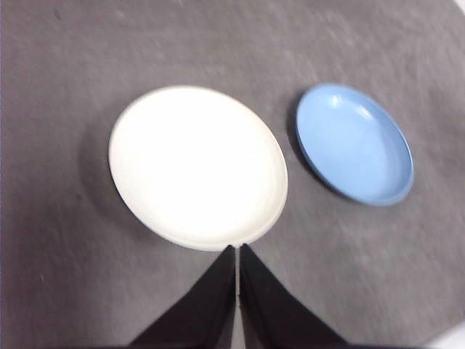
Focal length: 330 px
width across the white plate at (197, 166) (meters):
0.204
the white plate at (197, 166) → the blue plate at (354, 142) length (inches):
10.2
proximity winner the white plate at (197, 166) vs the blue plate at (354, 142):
white plate
